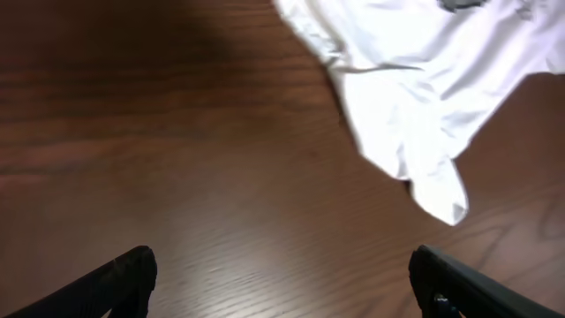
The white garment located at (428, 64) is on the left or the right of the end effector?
right

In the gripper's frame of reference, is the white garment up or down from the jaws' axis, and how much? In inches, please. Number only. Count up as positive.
1.2

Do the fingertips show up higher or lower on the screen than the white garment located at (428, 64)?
lower

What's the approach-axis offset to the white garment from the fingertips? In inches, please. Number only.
9.1

